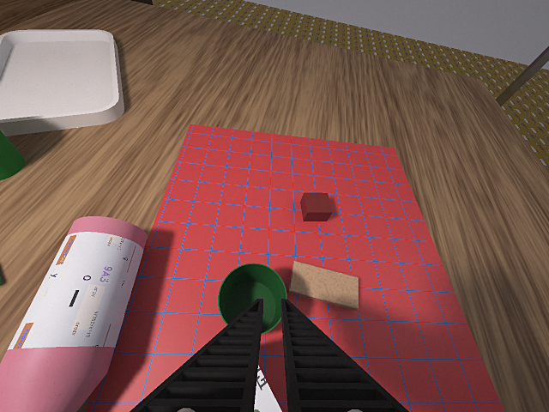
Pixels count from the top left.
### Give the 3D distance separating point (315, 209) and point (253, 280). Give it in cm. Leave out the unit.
11.1

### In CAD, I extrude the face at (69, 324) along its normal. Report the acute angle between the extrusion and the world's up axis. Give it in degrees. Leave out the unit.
25

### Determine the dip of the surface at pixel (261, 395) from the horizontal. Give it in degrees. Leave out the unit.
0

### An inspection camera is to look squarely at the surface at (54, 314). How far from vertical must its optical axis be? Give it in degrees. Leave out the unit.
5

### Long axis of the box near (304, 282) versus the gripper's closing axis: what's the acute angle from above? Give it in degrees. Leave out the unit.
12

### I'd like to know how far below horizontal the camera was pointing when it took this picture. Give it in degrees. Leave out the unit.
55

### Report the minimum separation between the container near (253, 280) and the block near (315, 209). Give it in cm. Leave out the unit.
9.4

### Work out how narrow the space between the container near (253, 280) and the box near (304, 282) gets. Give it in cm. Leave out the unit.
1.5

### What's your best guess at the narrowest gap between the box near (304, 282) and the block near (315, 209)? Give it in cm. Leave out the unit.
5.8

